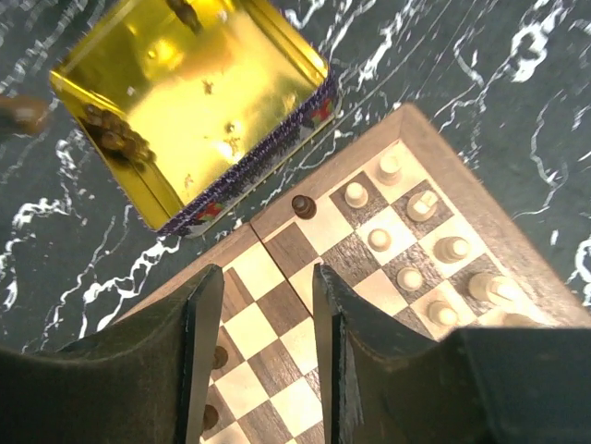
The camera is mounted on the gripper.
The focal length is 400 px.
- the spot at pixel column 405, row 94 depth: 31 centimeters.
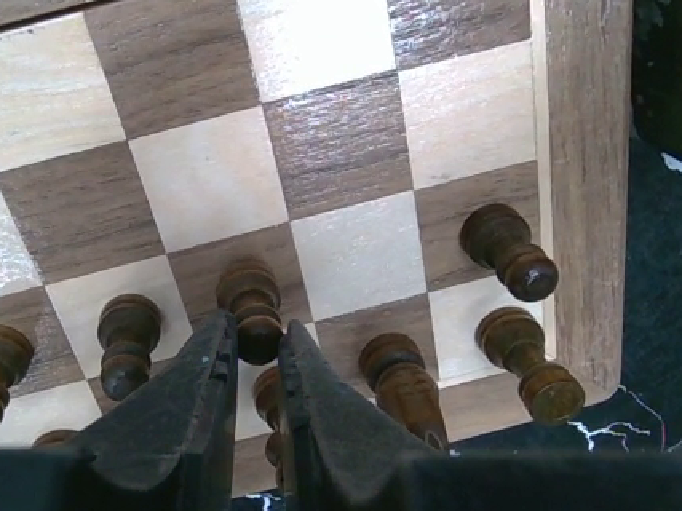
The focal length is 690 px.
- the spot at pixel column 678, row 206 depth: 22 centimeters.
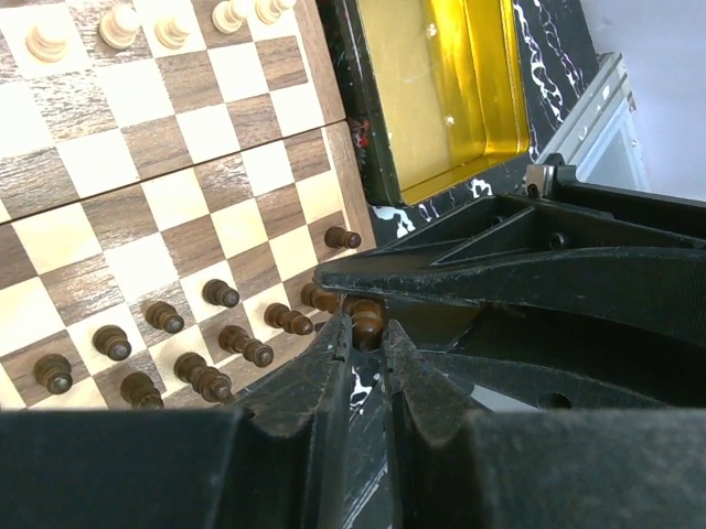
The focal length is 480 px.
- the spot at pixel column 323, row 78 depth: 32 centimeters.
